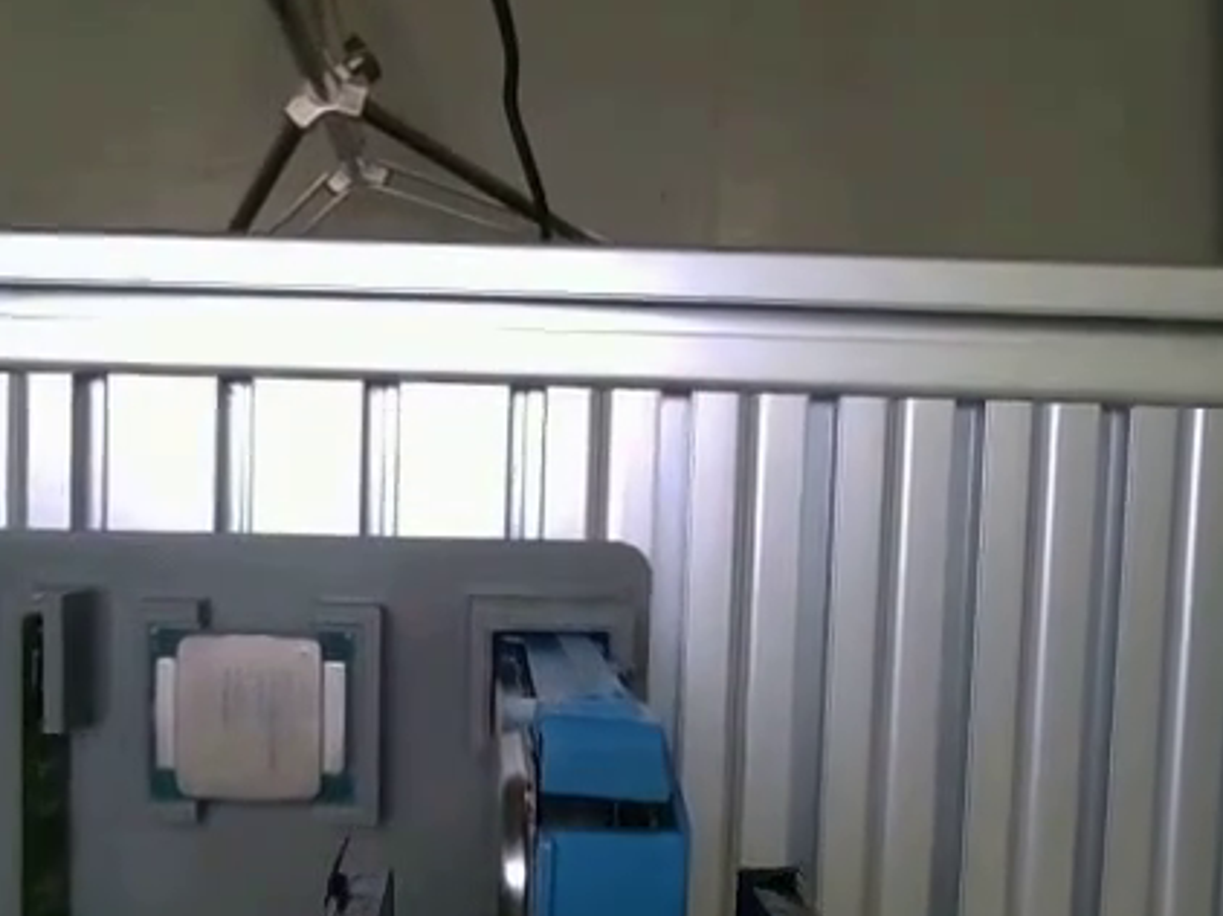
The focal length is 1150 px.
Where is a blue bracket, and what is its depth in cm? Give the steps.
Pixel: (612, 815)
Endpoints: (540, 833), (685, 821)
Size in the image = √((685 − 540)² + (833 − 821)²) = 145 px
Real size ≈ 2.0 cm
Depth = focal length × real size / size in the image = 1150 × 2.0 / 145 = 15.9 cm
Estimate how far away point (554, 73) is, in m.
1.11
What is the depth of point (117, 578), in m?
0.30
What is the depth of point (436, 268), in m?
0.31
